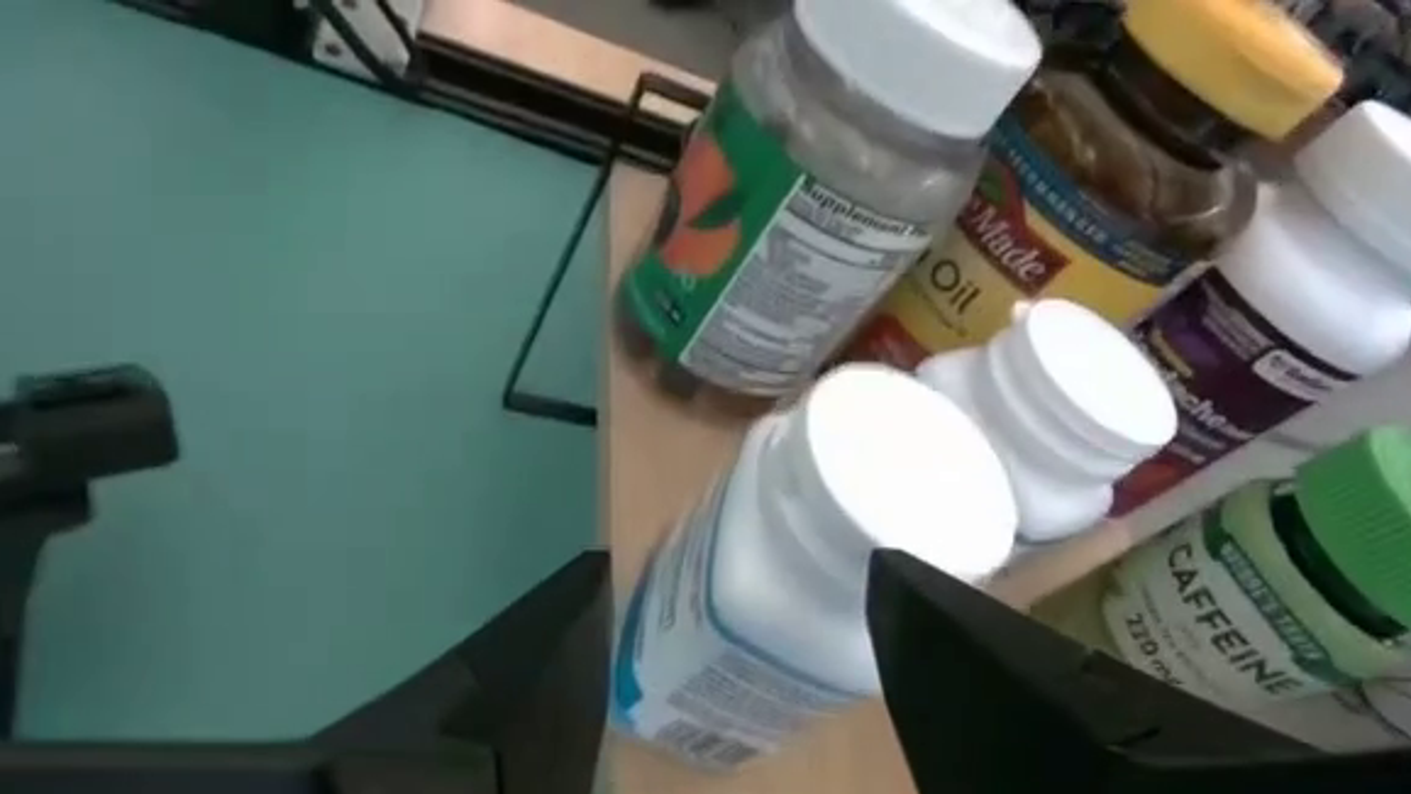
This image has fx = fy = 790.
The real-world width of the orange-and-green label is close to 54 mm.
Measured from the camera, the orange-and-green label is 168 mm away.
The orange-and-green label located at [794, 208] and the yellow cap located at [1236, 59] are 98 mm apart.
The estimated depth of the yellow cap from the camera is 165 mm.
